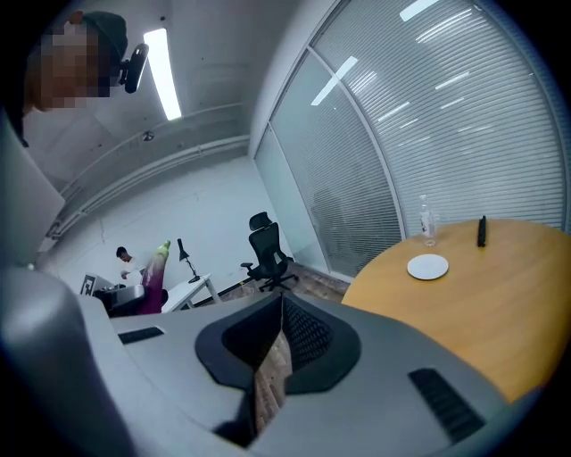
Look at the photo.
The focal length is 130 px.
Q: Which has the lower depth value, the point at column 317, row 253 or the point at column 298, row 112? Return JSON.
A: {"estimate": "point at column 298, row 112"}
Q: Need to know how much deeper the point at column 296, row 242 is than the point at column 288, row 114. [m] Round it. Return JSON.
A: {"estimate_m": 1.2}
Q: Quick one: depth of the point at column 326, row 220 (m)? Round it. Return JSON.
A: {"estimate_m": 1.6}
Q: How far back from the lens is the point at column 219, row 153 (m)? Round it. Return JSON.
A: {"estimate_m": 2.7}
